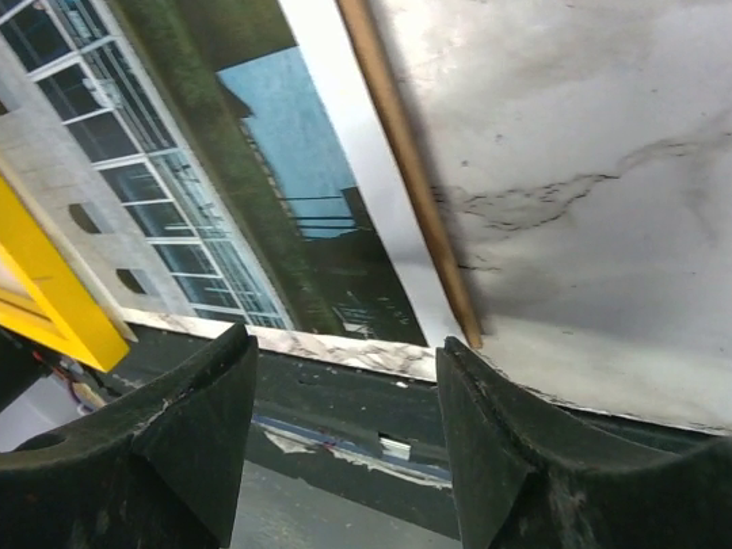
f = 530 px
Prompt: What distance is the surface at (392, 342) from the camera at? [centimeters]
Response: Somewhere near 18 cm.

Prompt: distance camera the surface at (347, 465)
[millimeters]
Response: 284 mm.

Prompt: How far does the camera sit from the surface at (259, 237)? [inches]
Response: That's 7 in.

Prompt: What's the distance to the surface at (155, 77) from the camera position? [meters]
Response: Depth: 0.15 m.

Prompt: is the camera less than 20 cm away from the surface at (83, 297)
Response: no

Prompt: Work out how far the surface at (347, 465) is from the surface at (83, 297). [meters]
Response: roughly 0.18 m

